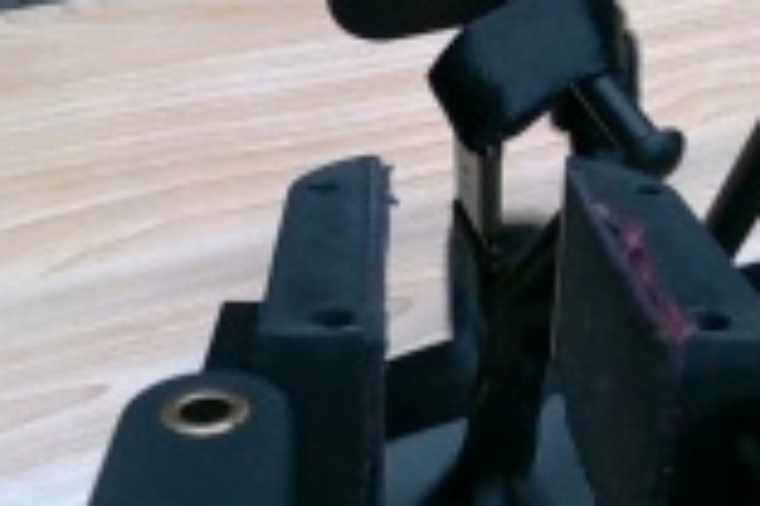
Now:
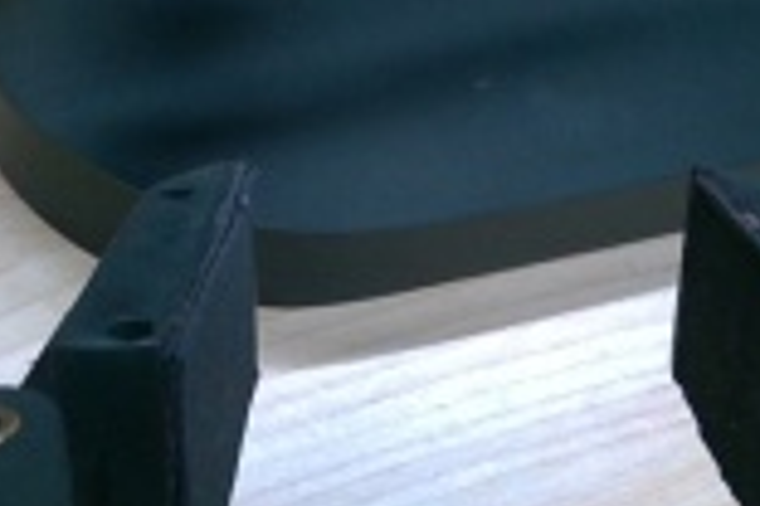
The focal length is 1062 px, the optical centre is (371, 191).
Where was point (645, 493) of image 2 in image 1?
out of view
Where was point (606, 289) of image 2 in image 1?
out of view
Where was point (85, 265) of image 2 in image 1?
out of view
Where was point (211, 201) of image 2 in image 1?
on the gripper
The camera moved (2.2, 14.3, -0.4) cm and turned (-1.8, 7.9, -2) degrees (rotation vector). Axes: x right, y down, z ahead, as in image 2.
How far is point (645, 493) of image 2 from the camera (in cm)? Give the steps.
Same point in image 1: out of view, so can't triangulate
Depth by eye ~ 22.8 cm
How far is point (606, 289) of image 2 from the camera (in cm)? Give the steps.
Same point in image 1: out of view, so can't triangulate
Depth by eye ~ 26.1 cm
